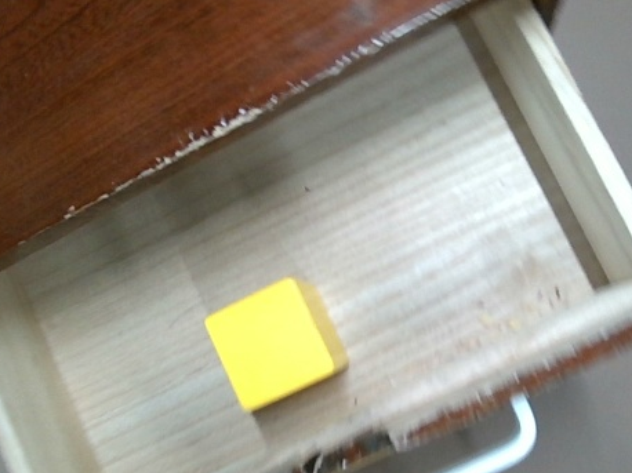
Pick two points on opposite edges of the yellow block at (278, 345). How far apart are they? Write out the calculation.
True span ≈ 5.1 cm
Endpoints: (254, 293), (299, 392)
Apparent span = √((299 − 254)² + (392 − 293)²) = 109 px
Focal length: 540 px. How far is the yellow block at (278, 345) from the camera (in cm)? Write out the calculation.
Distance from the camera = focal length × true span / apparent span = 540 × 5.1 / 109 = 25.3 cm
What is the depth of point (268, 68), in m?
0.215
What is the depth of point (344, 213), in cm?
29.6
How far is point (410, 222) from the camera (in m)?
0.291
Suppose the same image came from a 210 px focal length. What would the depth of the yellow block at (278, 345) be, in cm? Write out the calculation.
Distance from the camera = focal length × true span / apparent span = 210 × 5.1 / 109 = 9.8 cm
